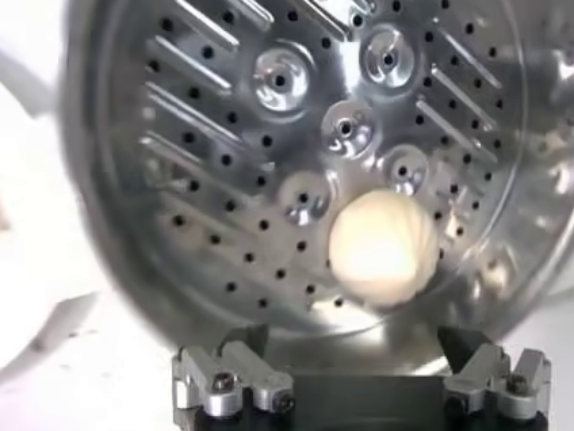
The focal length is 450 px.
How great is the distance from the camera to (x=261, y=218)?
0.292 m

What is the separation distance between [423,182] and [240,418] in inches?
8.80

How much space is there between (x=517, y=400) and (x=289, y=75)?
0.214m

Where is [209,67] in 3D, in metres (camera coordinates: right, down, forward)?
(-0.043, -0.084, 0.263)

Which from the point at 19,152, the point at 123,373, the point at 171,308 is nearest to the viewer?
the point at 171,308

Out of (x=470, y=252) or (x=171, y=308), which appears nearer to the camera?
(x=171, y=308)

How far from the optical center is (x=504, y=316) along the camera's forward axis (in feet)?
0.906

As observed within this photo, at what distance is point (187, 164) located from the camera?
0.890ft

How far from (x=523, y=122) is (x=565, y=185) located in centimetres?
6.0

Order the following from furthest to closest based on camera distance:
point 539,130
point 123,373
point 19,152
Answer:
point 123,373
point 19,152
point 539,130

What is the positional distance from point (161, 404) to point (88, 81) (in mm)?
353

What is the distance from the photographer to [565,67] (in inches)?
10.71

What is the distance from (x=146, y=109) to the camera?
0.256 m

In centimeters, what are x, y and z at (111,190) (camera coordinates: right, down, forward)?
(-8.6, -1.2, 23.3)

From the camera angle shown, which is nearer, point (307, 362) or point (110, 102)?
point (110, 102)

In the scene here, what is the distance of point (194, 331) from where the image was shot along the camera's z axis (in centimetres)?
27.0

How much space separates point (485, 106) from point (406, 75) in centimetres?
6.6

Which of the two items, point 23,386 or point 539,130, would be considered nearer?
point 539,130

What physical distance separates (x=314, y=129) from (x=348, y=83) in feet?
0.119

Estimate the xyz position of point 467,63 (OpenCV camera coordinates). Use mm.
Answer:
(124, -104, 298)

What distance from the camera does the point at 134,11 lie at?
234 mm

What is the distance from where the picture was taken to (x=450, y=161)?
1.031 feet

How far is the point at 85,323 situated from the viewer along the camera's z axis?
0.422 metres
